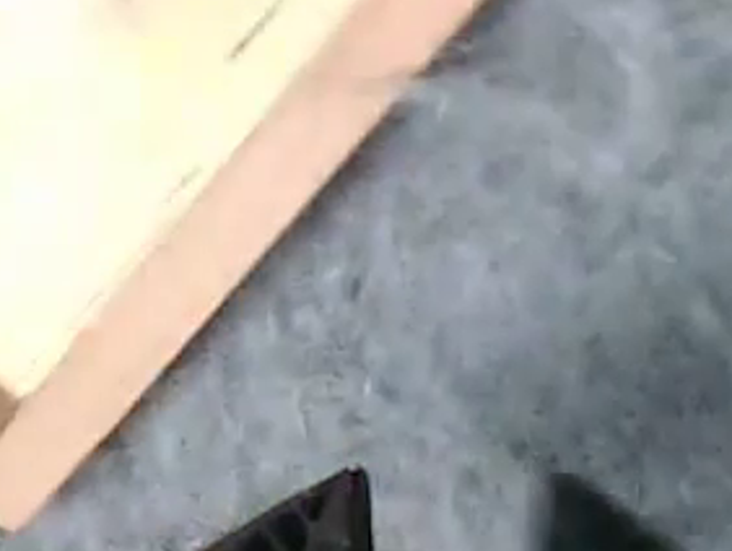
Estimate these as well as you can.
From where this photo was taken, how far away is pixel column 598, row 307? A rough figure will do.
15 cm.

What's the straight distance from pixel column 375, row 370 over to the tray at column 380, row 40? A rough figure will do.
4 cm.

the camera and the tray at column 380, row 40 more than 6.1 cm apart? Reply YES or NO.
YES.

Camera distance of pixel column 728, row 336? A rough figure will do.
15 cm.

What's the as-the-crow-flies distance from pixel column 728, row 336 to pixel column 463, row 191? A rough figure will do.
4 cm.

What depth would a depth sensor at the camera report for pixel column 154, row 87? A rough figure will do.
14 cm.

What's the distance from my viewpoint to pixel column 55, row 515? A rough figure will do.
16 cm.

